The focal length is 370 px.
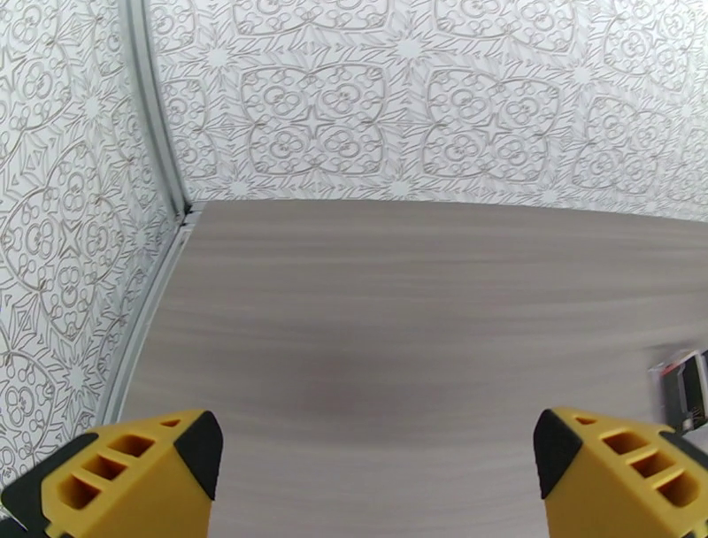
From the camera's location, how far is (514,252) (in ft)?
1.55

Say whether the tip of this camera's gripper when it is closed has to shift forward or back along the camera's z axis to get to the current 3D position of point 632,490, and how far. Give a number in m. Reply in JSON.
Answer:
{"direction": "back", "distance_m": 0.045}

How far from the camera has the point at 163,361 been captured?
340mm

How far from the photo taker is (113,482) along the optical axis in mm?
48

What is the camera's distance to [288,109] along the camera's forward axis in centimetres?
45.0

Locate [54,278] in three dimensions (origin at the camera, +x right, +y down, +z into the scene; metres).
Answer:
(-0.332, 0.013, 0.283)

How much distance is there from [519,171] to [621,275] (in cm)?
22.2

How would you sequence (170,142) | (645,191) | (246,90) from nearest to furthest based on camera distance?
1. (246,90)
2. (170,142)
3. (645,191)

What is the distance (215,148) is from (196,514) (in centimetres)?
50.1

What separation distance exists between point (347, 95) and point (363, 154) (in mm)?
89

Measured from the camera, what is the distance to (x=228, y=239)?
47.8 cm

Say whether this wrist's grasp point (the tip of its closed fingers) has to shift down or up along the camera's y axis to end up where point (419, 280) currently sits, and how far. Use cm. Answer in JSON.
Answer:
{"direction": "up", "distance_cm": 3.2}

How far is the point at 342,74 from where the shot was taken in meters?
0.42

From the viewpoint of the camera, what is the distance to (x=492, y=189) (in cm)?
51.8

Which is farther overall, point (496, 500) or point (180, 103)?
point (180, 103)

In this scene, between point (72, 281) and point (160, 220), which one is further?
point (160, 220)

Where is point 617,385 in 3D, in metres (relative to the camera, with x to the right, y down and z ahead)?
(0.282, 0.134, 0.324)

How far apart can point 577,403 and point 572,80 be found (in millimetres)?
401

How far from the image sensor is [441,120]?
453mm

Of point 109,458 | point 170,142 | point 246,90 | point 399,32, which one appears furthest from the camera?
point 170,142

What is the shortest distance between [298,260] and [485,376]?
0.842 ft

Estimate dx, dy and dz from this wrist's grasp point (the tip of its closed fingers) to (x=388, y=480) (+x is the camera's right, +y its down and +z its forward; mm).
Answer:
(16, 129, 179)

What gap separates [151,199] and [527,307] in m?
0.54

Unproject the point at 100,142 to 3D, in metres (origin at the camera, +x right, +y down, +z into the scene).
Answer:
(-0.330, -0.154, 0.348)

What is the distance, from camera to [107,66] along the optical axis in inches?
12.69

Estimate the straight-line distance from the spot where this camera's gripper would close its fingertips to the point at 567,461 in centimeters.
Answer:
5.1

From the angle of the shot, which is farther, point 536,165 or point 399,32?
point 536,165
